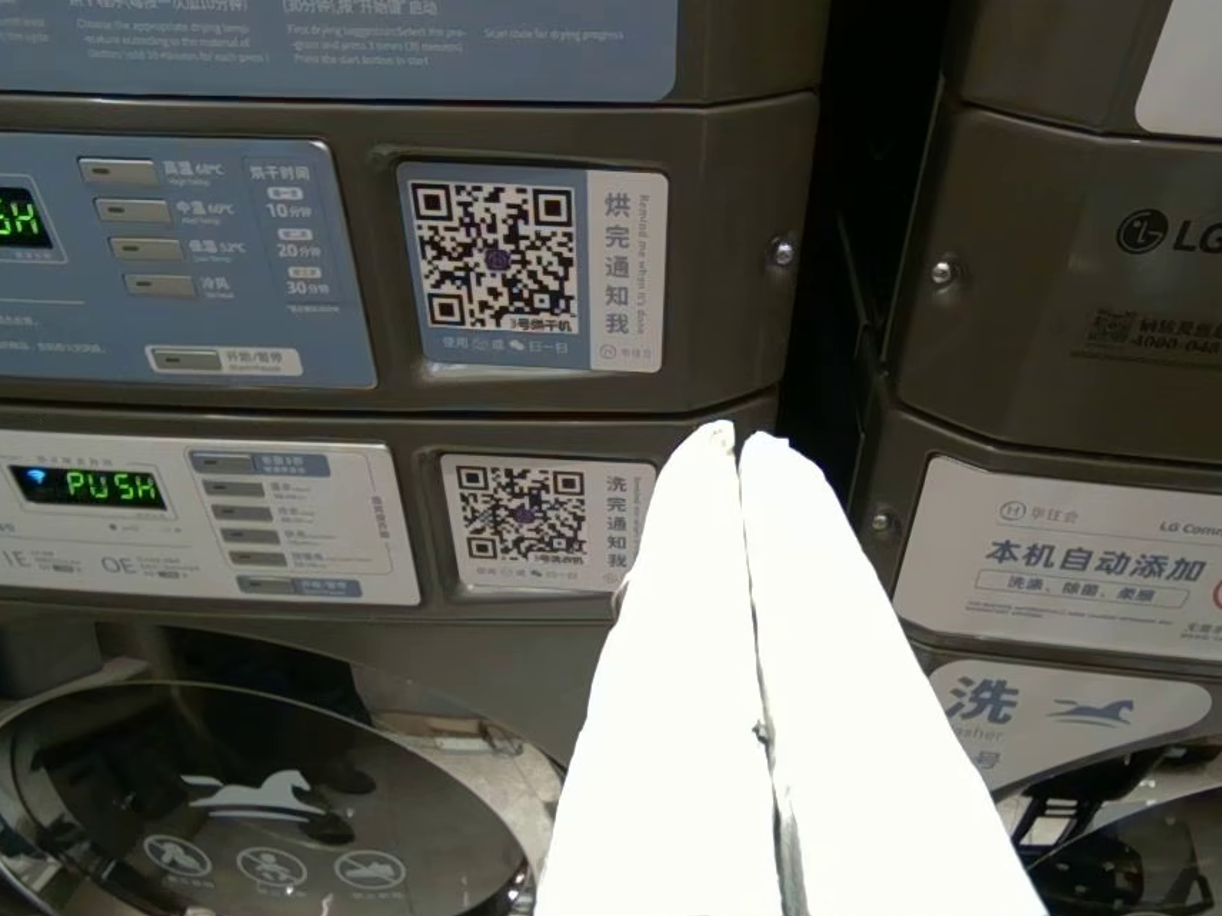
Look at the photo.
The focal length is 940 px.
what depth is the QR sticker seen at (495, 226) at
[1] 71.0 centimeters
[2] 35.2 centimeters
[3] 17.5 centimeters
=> [2]
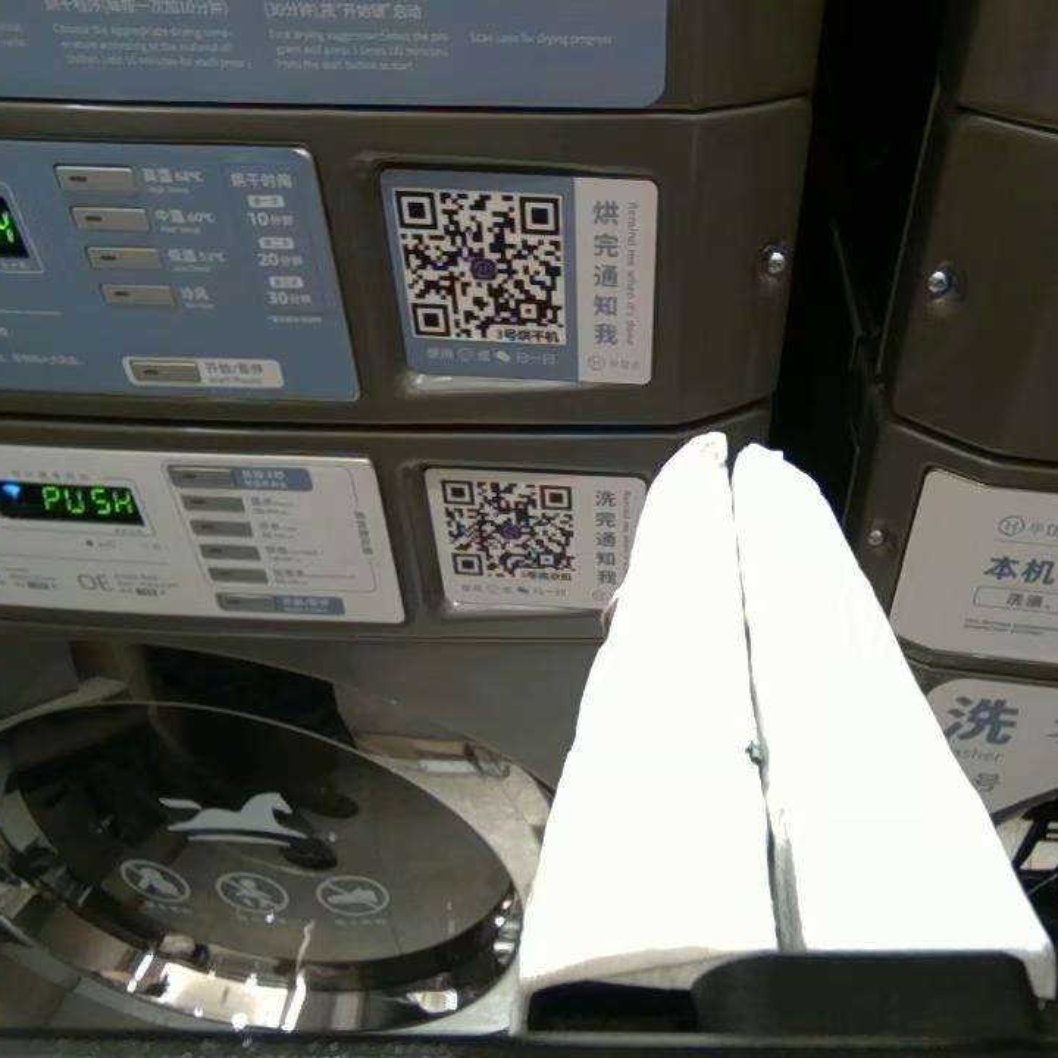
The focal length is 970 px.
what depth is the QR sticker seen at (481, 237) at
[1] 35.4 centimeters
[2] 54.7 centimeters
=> [1]
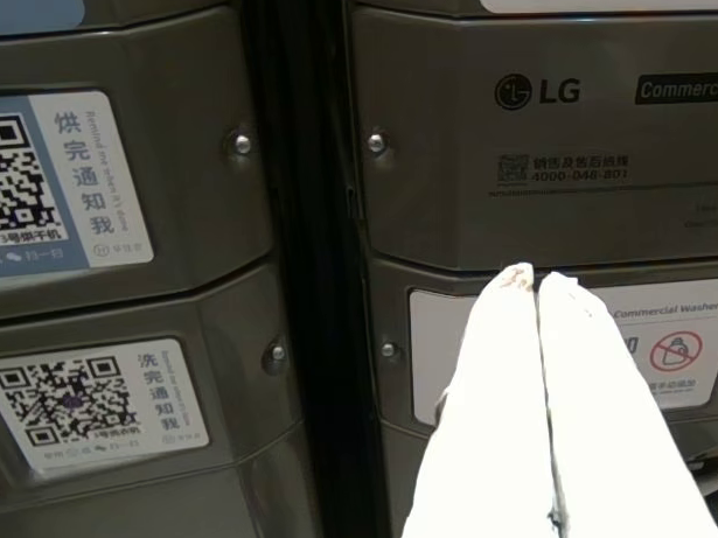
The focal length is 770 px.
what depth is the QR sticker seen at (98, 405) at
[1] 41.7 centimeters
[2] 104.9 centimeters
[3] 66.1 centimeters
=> [1]
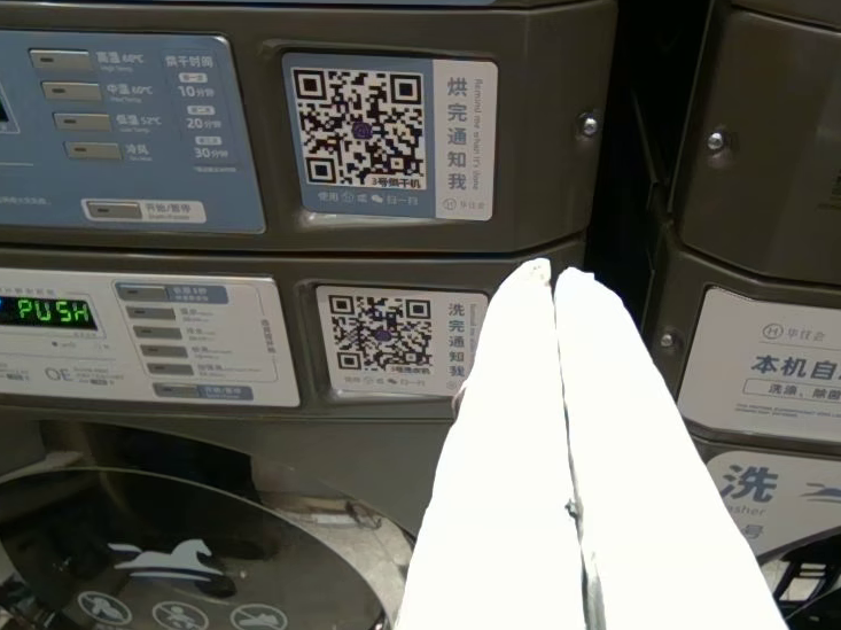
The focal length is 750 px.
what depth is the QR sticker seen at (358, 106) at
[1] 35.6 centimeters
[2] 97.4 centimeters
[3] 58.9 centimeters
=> [1]
